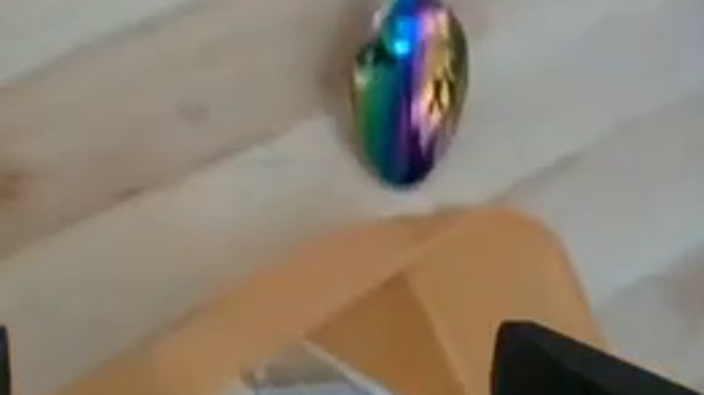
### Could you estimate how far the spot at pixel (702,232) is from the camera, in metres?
It's about 0.304 m away.

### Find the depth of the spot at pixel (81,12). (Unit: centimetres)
The depth is 21.4 cm.

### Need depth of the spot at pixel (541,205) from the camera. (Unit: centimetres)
Somewhere near 27.8 cm.

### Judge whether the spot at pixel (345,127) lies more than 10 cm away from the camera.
yes

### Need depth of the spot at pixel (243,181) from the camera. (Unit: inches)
Depth: 9.3 in.

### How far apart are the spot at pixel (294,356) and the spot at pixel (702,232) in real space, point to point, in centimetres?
16.1 cm or so.

